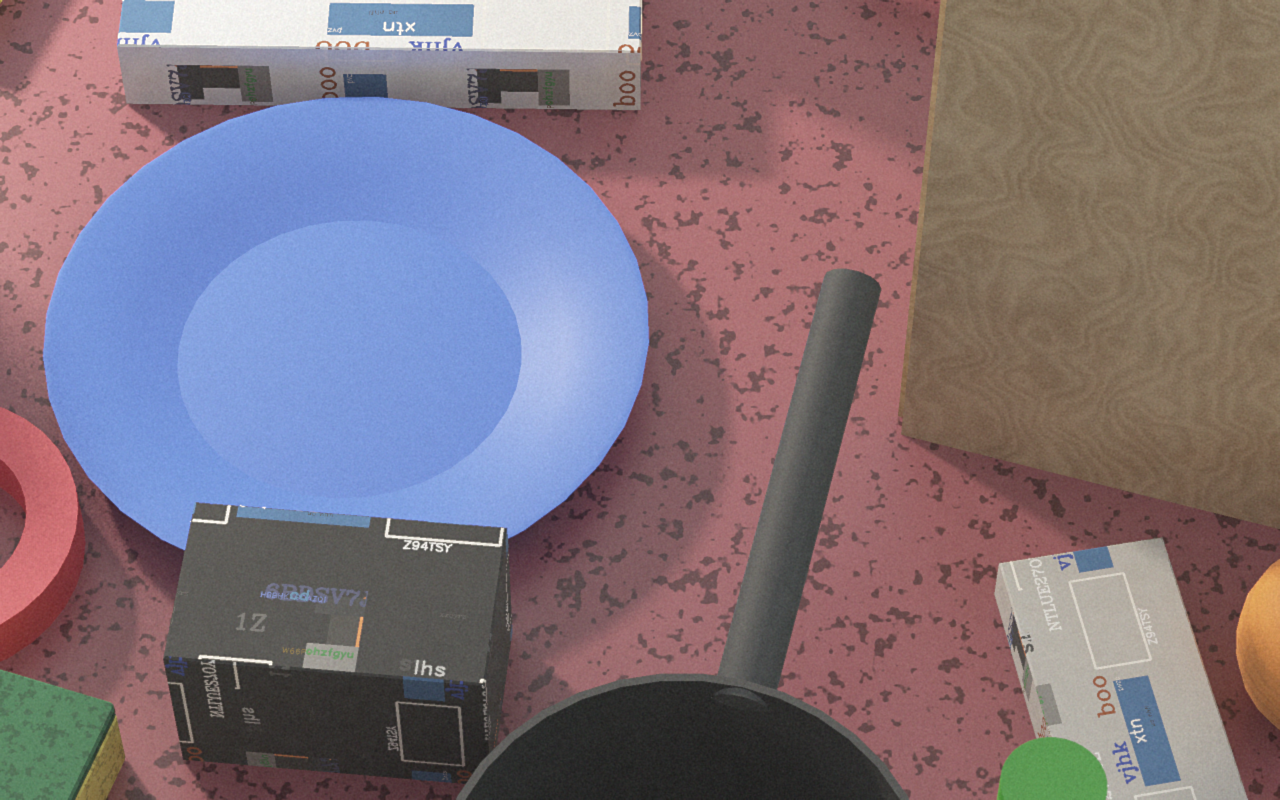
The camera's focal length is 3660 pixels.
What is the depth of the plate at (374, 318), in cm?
145.9
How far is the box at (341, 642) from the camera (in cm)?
137.8
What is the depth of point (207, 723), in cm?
134.8
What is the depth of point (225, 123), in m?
1.52
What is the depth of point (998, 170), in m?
1.31
